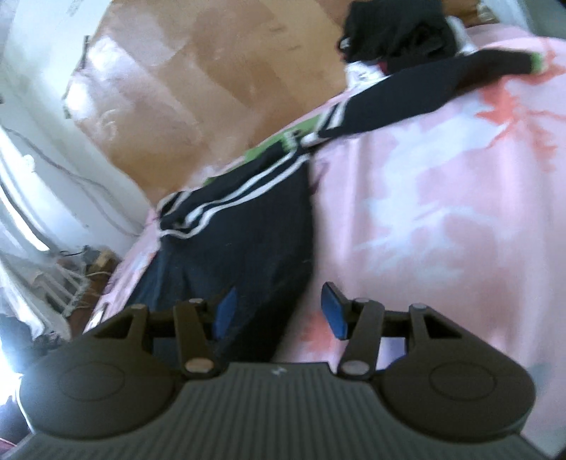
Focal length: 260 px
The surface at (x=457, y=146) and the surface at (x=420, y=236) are 93 mm apart.
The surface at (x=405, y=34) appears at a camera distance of 253 mm.
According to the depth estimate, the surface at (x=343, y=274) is 184 mm from the camera.
